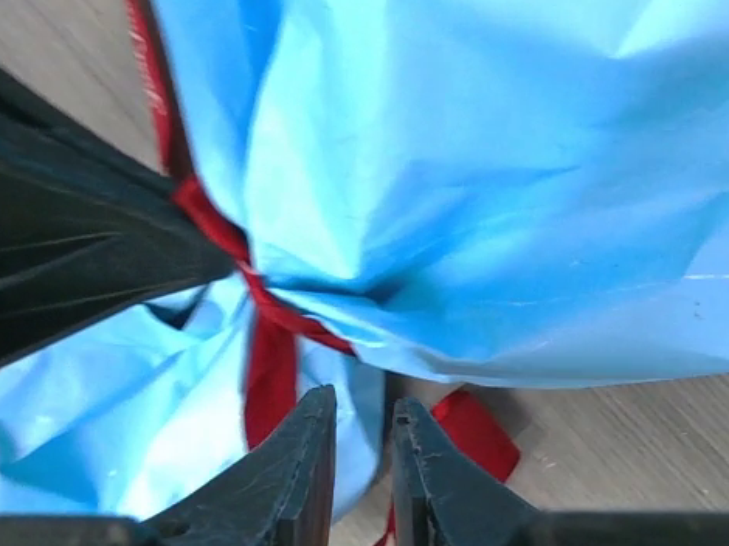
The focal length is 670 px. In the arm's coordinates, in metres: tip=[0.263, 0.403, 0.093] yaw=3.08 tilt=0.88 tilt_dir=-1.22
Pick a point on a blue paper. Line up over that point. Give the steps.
Blue paper: pixel (591, 169)
Going straight down, the gripper lands at: (468, 363)
Gap right in the image: about 0.047 m
Gap up in the image: about 0.050 m
Image right, in the arm's axes = (cos(yaw), sin(yaw)) = (cos(3.08), sin(3.08)) = (-0.998, 0.062)
Image up, in the arm's axes = (-sin(yaw), cos(yaw)) = (-0.062, -0.998)
Move = gap right * image right + gap up * image up = 0.047 * (-0.998, 0.062) + 0.050 * (-0.062, -0.998) = (-0.050, -0.047) m
Goal = tip + move = (0.263, 0.403) + (-0.050, -0.047) = (0.213, 0.356) m
Length of the move = sqrt((-0.050)^2 + (-0.047)^2) = 0.069 m
Already lined up (within 0.02 m)? 0.069 >= 0.02, so no
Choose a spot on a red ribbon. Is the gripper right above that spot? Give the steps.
Red ribbon: pixel (483, 441)
Going straight down, the gripper lands at: (468, 363)
Gap right in the image: about 0.010 m
Gap up in the image: about -0.020 m
Image right, in the arm's axes = (cos(yaw), sin(yaw)) = (cos(3.08), sin(3.08)) = (-0.998, 0.062)
Image up, in the arm's axes = (-sin(yaw), cos(yaw)) = (-0.062, -0.998)
Move = gap right * image right + gap up * image up = 0.010 * (-0.998, 0.062) + (-0.020) * (-0.062, -0.998) = (-0.009, 0.021) m
Goal = tip + move = (0.263, 0.403) + (-0.009, 0.021) = (0.254, 0.424) m
Length of the move = sqrt((-0.009)^2 + 0.021^2) = 0.023 m
Lined up (within 0.02 m)? 0.023 >= 0.02, so no
